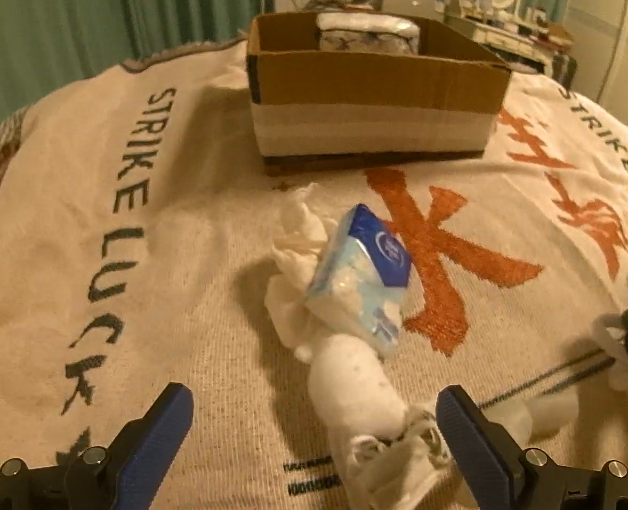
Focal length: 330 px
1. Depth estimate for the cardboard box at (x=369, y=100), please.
The camera is 22.4 cm from the cardboard box at (x=369, y=100).
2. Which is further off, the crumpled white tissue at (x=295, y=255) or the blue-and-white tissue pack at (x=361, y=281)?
That would be the crumpled white tissue.
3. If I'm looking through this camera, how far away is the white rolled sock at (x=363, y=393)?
Depth: 12.4 cm.
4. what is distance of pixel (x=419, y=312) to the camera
Its depth is about 18.2 cm.
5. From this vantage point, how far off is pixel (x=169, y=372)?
Depth: 15.7 cm.
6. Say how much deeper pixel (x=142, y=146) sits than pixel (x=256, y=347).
14.0 cm farther.
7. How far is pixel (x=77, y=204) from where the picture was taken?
The depth is 25.2 cm.
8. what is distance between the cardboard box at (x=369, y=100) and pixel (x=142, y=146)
Close to 24.0 cm.
